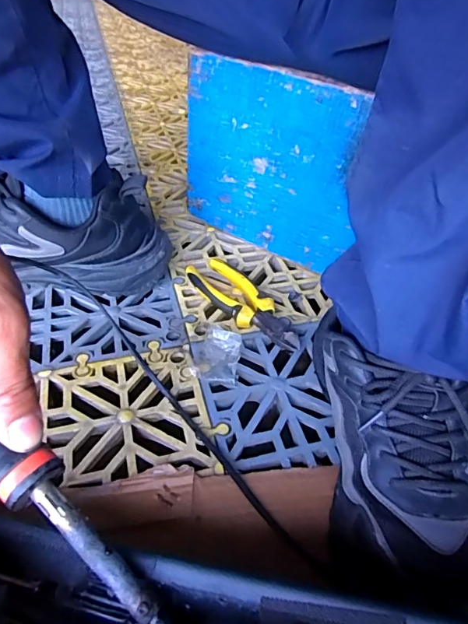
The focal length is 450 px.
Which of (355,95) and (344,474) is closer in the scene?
(344,474)

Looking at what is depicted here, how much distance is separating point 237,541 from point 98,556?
11.9 centimetres

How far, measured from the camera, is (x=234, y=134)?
0.489 meters

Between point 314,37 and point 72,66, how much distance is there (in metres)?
0.216

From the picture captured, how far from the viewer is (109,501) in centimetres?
30.4

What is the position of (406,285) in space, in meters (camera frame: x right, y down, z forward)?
(0.084, -0.013, 0.217)

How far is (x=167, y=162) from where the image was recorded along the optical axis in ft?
2.405

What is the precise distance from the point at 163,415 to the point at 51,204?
22.2 centimetres

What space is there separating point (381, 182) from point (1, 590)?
25.2 centimetres

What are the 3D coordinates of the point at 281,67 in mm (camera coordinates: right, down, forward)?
(45, -229, 423)

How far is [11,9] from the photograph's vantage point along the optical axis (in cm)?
34.9

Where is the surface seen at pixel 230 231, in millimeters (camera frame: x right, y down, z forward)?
(-4, -101, 562)

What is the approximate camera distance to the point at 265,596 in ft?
0.640

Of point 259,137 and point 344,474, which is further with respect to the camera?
point 259,137

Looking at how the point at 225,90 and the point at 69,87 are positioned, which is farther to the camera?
the point at 225,90

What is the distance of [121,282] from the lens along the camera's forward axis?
0.465 m

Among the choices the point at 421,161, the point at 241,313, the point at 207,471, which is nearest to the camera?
the point at 421,161

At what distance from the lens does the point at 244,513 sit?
30.2 centimetres

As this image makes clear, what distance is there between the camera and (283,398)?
38.5 cm

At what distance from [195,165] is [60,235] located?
203mm

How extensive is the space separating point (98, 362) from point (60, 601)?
8.71 inches

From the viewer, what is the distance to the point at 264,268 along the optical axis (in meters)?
0.531

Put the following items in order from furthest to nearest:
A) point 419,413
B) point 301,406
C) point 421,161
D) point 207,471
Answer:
point 301,406
point 207,471
point 419,413
point 421,161
